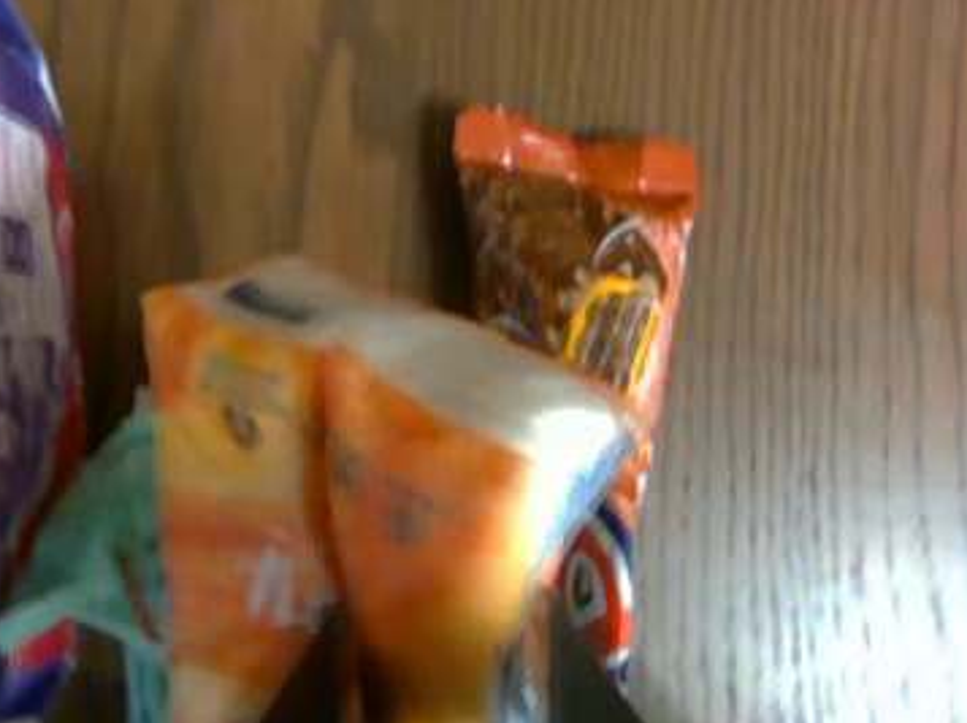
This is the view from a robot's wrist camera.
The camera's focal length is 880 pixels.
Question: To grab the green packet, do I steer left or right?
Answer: Relative to the end effector, the green packet falls on the left.

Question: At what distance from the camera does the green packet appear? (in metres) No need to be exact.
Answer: Seen from the camera, the green packet lies at a depth of 0.14 m.

